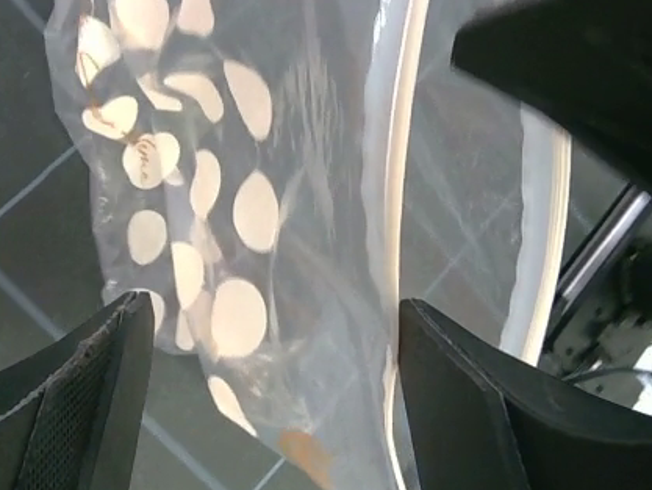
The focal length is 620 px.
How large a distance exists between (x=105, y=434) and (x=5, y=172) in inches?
10.11

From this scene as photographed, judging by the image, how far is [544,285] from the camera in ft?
0.583

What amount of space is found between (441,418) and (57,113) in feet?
0.962

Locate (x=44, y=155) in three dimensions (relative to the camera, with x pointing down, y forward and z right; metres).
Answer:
(-0.049, 0.324, -0.154)

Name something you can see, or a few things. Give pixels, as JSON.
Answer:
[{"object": "zipper", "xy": [397, 166]}]

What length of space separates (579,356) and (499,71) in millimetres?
363

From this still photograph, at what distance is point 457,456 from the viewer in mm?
101

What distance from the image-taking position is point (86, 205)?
0.332 m

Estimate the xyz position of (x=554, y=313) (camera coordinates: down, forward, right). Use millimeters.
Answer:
(50, 458, 165)

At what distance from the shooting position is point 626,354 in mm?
480

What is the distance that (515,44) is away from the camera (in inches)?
5.66

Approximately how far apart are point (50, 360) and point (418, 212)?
1.116 feet

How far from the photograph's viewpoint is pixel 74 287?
32.9 centimetres

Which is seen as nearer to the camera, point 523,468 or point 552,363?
point 523,468

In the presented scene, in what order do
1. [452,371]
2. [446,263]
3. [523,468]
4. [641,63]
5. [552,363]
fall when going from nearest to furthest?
[523,468]
[452,371]
[641,63]
[446,263]
[552,363]

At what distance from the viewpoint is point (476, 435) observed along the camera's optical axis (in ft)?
0.301

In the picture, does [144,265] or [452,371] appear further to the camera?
[144,265]

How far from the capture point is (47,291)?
12.74 inches
